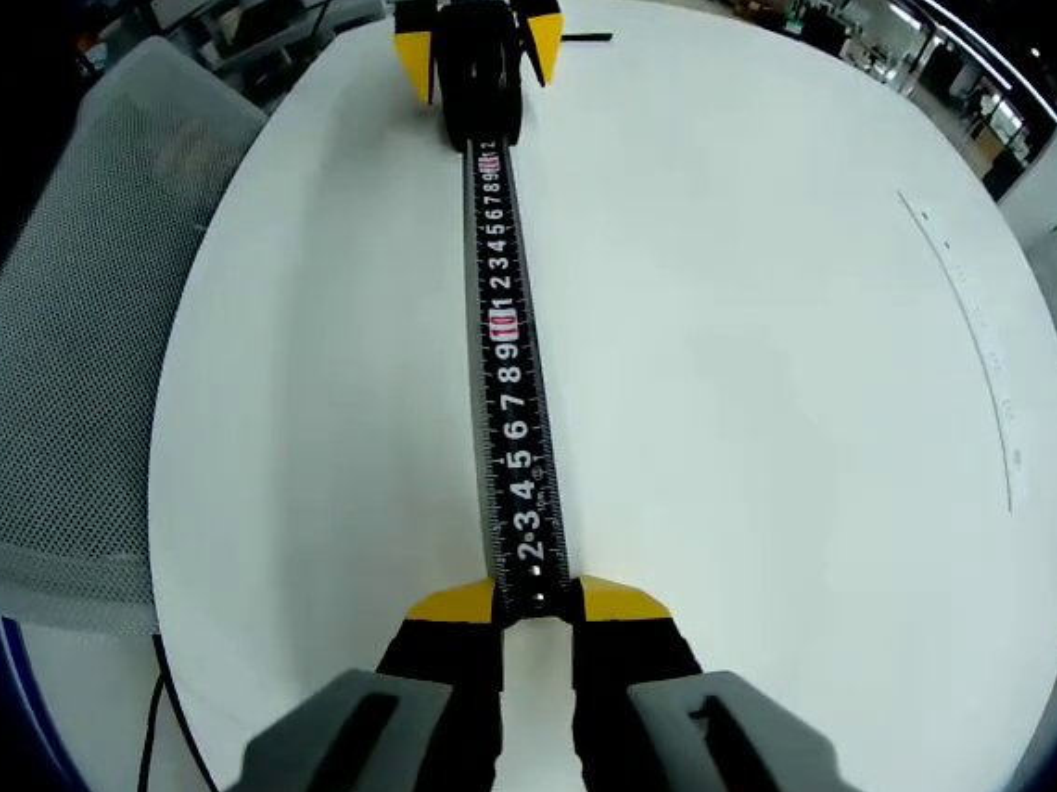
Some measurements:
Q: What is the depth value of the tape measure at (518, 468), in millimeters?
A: The camera is 122mm from the tape measure at (518, 468).
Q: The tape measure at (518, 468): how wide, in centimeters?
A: Roughly 2cm.
